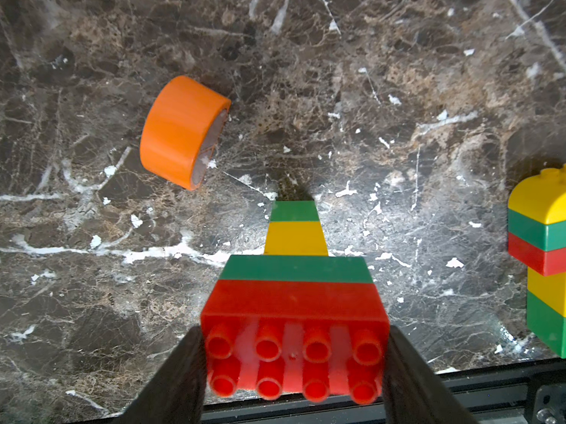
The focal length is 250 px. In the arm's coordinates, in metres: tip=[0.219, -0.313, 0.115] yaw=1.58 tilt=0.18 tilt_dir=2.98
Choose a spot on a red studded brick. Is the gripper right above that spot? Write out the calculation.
Red studded brick: at (295, 303)
Where the gripper would land: (291, 341)
Error right in the picture: about 0.001 m
Error up in the picture: about 0.016 m
Picture right, in the arm's axes = (cos(yaw), sin(yaw)) = (cos(1.58), sin(1.58)) = (-0.009, 1.000)
Picture up, in the arm's axes = (-sin(yaw), cos(yaw)) = (-1.000, -0.009)
Move = error right * picture right + error up * picture up = 0.001 * (-0.009, 1.000) + 0.016 * (-1.000, -0.009) = (-0.016, 0.001) m
Target = tip + move = (0.219, -0.313) + (-0.016, 0.001) = (0.203, -0.312) m
Length of the move = sqrt((-0.016)^2 + 0.001^2) = 0.016 m
Lined up (within 0.02 m)? 0.016 < 0.02, so yes
